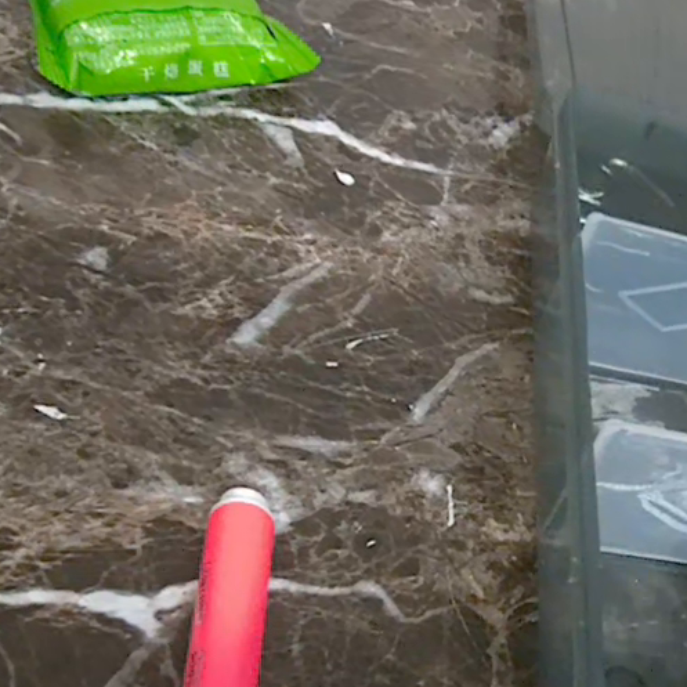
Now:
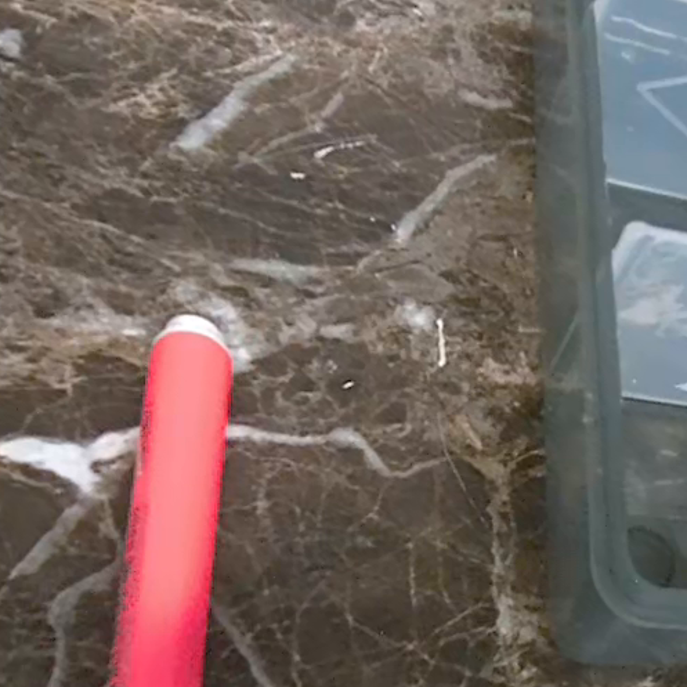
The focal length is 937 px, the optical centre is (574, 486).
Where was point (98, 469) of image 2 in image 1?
[161, 617]
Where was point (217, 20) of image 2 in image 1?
[268, 234]
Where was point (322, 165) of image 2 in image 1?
[352, 354]
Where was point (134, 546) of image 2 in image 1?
[190, 684]
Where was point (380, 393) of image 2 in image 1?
[398, 550]
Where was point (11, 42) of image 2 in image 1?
[99, 257]
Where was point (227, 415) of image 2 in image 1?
[269, 571]
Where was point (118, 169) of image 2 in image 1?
[183, 362]
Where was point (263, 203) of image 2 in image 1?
[302, 388]
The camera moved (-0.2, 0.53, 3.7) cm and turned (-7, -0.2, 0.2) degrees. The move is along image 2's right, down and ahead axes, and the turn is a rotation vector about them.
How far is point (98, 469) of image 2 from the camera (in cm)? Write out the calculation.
Match in image 1: (161, 617)
Lens distortion: small, but non-square pixels can throw off triangulation
Depth by eye ≈ 18.7 cm
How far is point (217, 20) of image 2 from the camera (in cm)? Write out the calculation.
Match in image 1: (268, 234)
Lens distortion: small, but non-square pixels can throw off triangulation
Depth by eye ≈ 24.0 cm
